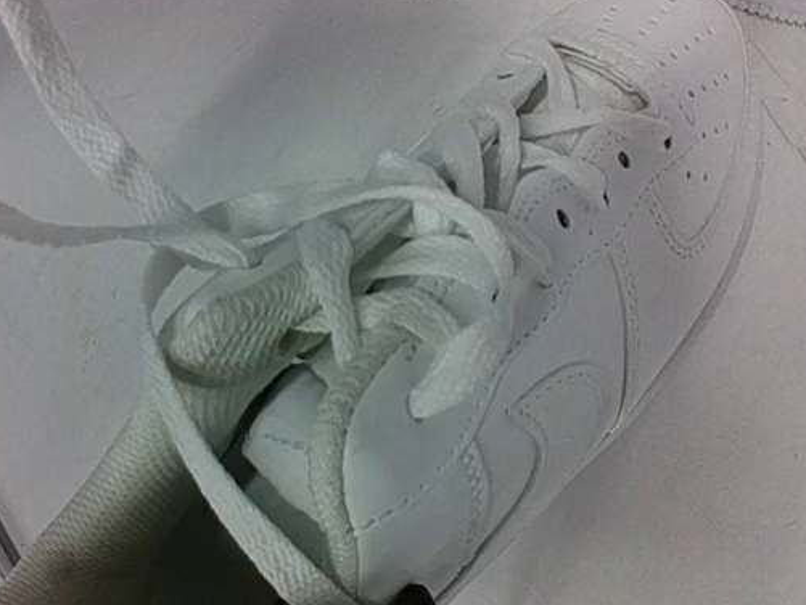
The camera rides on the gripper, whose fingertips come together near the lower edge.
(1) What's the along-axis gap between the gripper tips and the shoe at pixel (417, 345), in meters?
Solution: About 0.008 m.
(2) From the wrist camera's point of view, how high or low is the shoe at pixel (417, 345) relative to the gripper's aim, in meters?
Solution: 0.050 m up.
(3) What lateral correction lines the TCP up with the shoe at pixel (417, 345), in meters?
Solution: 0.006 m right.
